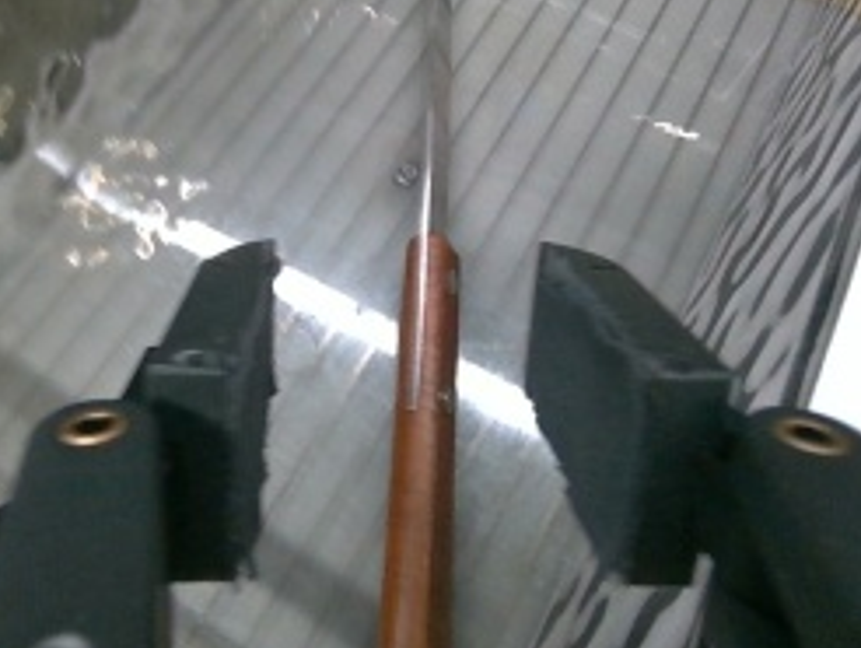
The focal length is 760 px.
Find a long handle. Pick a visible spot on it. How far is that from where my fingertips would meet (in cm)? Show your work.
Where the fingertips would meet: at (388, 290), depth ≈ 11.2 cm
Long handle: at (418, 520), depth ≈ 15.5 cm
Ahead = object depth - fingertip depth = 15.5 - 11.2 = 4.3 cm
Right of the fingertips ≈ 1.0 cm
Down from the fingertips ≈ 5.0 cm
Total distance = √(ahead² + right² + down²) = √(4.3² + 1.0² + 5.0²) = 6.7 cm
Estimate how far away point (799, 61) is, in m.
0.208
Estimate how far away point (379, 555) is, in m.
0.160
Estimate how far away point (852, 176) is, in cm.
11.8
